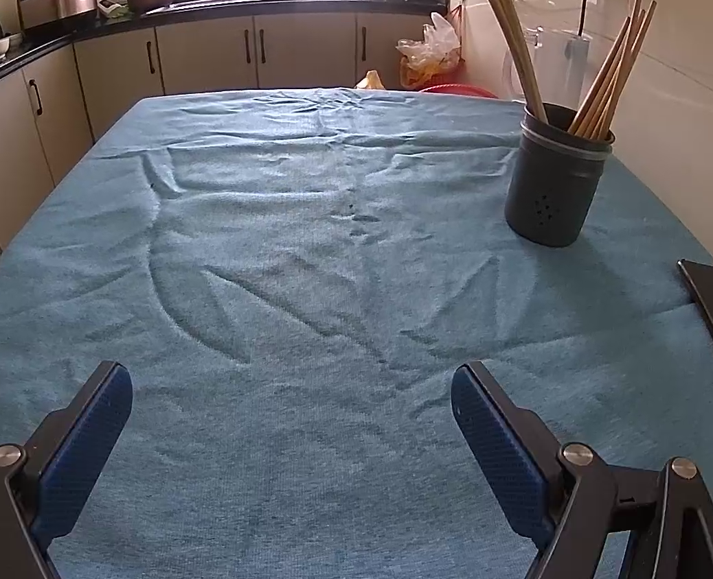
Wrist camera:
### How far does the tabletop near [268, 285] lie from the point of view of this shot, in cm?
27.7 cm

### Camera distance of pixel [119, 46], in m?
1.191 m

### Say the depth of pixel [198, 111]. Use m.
0.516 m

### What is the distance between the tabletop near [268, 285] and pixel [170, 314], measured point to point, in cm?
6.8 cm

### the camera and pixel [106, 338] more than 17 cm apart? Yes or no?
yes

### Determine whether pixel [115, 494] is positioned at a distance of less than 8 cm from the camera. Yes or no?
no

